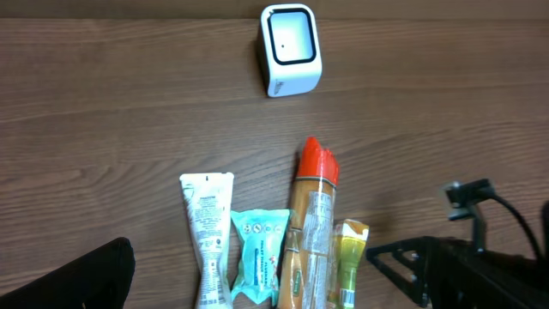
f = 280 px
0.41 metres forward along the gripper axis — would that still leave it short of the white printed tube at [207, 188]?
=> no
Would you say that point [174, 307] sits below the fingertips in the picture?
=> yes
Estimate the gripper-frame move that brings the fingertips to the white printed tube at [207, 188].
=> 3.9 inches left, 5.7 inches down, 10.5 inches forward
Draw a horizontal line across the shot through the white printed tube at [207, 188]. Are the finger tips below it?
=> yes
